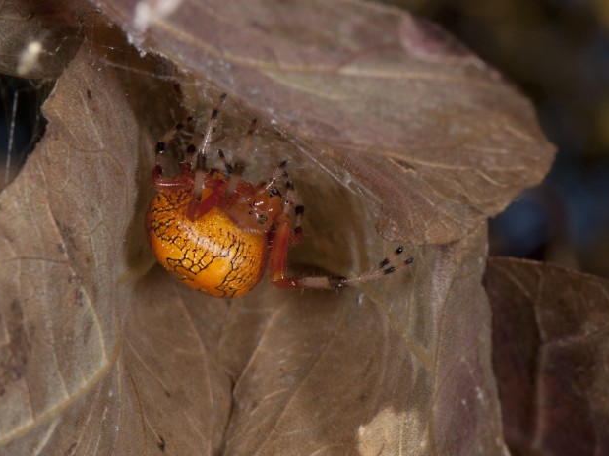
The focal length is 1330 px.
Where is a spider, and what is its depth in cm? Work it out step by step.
Location: (230, 222)
Endpoints: (153, 183), (390, 273)
Span in the image = sqrt((390 - 153)**2 + (273 - 183)**2) = 254 px
Physical span ~ 2.7 cm
Distance = focal length * physical span / span in the image = 1330 * 2.7 / 254 = 14.1 cm
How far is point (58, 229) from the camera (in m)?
0.113
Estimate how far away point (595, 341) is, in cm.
13.8
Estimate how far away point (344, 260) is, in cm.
13.5
